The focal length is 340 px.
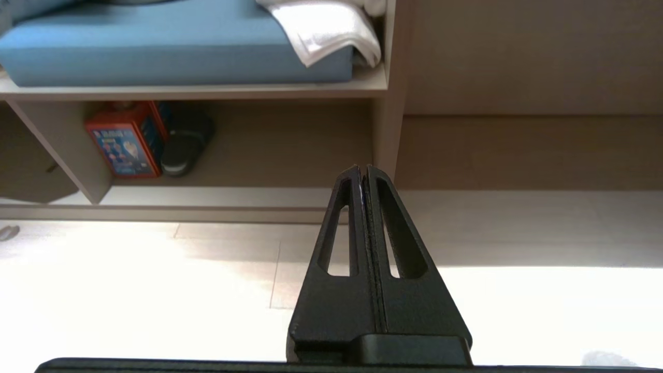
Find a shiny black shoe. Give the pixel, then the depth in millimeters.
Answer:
[186, 145], 1005 millimeters

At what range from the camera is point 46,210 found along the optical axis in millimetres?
959

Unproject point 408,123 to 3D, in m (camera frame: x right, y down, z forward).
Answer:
(0.272, -0.233, 1.217)

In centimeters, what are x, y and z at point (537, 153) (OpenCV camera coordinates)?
(67.0, -11.6, 110.8)

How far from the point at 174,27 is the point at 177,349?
675 mm

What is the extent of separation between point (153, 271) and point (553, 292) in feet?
3.25

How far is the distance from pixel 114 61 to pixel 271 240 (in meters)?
0.54

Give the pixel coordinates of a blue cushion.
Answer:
(156, 47)

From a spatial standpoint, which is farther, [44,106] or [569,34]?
[569,34]

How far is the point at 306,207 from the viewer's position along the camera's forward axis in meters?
0.91

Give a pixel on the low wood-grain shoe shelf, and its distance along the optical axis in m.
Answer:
[207, 197], 0.937 m

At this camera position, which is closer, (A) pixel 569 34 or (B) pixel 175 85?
(B) pixel 175 85

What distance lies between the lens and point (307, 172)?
988 millimetres

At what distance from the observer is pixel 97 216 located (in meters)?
0.97

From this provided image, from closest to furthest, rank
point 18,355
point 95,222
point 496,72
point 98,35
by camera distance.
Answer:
point 98,35, point 18,355, point 95,222, point 496,72

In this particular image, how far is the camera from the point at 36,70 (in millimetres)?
668

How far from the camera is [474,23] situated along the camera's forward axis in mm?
1006

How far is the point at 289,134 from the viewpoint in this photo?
110.3 centimetres

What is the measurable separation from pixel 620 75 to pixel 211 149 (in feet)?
4.44

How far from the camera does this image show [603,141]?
1.14m
